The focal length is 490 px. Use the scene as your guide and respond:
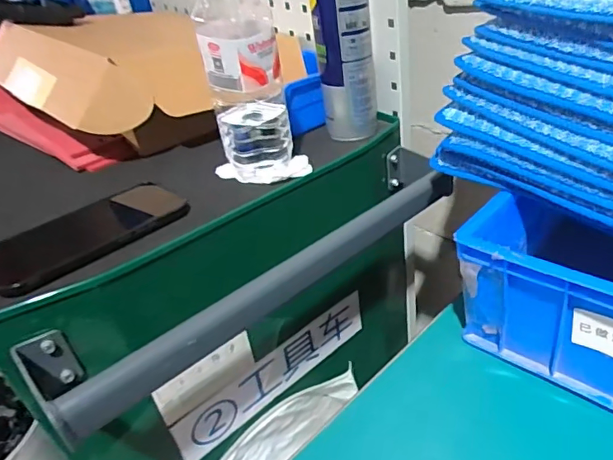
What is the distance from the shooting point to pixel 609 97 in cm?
34.5

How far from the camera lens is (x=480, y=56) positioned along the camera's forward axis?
41.9cm

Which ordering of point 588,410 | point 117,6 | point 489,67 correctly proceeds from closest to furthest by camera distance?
1. point 588,410
2. point 489,67
3. point 117,6

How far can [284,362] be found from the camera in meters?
0.614

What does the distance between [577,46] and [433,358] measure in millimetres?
299

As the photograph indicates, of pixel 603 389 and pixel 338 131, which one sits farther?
pixel 338 131

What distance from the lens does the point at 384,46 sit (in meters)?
0.589

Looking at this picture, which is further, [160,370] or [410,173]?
[410,173]

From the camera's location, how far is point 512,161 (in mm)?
414

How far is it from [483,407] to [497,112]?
0.260 metres

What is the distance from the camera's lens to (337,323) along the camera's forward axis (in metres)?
0.655

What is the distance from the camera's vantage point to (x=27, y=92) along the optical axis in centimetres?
68.2

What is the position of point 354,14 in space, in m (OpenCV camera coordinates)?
(0.054, -0.234, 0.525)

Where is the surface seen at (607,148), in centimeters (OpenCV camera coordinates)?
(24.2, -6.6, 35.3)

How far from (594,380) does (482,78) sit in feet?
0.925

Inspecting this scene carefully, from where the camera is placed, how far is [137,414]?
69.5 centimetres

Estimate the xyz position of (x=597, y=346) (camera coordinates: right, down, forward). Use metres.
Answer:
(0.236, 0.095, 0.361)

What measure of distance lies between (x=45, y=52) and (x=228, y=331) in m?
0.447

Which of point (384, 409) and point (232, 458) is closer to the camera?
point (384, 409)

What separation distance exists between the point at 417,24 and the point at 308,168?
0.925 feet

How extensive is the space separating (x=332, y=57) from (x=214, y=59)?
5.99 inches

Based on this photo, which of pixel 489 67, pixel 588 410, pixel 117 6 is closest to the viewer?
pixel 588 410

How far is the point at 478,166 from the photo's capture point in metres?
0.448
